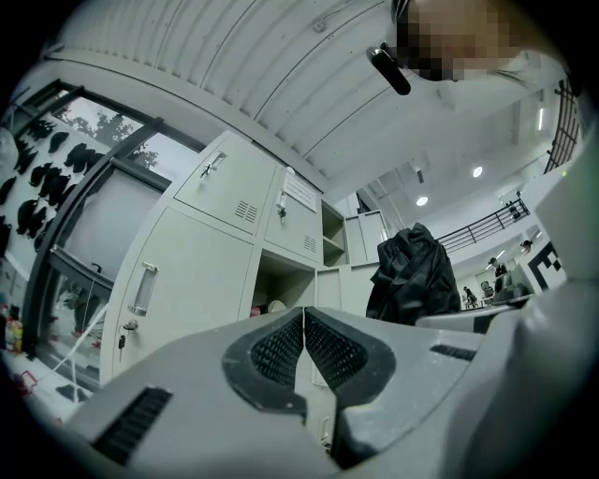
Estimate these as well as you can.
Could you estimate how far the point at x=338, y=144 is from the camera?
Roughly 1.49 m.
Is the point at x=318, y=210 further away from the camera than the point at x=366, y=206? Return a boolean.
False
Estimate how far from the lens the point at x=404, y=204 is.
Roughly 4.93 m.
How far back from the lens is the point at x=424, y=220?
Roughly 4.99 m.
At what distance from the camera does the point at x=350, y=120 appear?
Roughly 1.23 m.
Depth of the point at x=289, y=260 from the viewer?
Roughly 0.50 m.
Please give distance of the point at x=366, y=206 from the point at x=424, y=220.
Roughly 3.04 m.
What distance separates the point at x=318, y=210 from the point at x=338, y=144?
Roughly 1.28 m.
